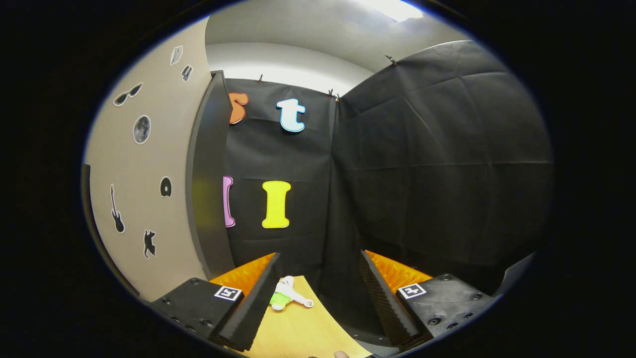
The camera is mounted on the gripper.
In terms of distance to the camera, between the spot at (413, 110) and the open cabinet door seen at (205, 179) the larger belongs to the spot at (413, 110).
The camera sees the spot at (318, 241) at a depth of 94.2 cm.
Straight-line distance, the spot at (350, 100) to the open cabinet door seen at (205, 179): 92.8 cm.
The spot at (350, 100) appears at a camera distance of 86.3 cm.
When the spot at (292, 202) and the spot at (194, 214) are compared by distance to the camera, the closer is the spot at (194, 214).
